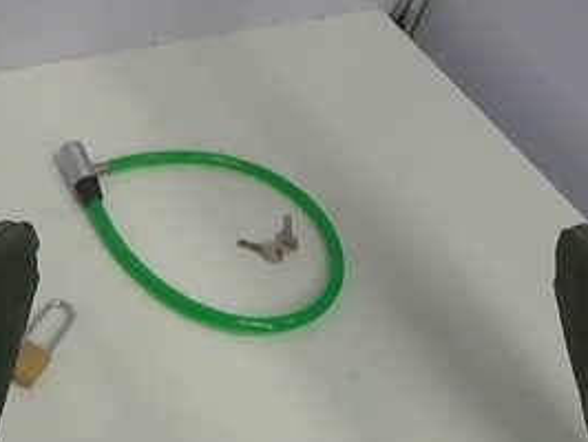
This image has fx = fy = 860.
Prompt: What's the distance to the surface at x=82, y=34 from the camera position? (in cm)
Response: 81.7 centimeters

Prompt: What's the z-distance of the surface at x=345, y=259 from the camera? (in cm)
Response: 77.4 centimeters

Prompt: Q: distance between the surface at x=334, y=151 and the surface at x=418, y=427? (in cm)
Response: 29.8 centimeters

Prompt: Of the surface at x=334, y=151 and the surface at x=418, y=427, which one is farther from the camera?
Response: The surface at x=334, y=151

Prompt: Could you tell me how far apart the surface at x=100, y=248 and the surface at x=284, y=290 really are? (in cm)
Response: 15.4 centimeters

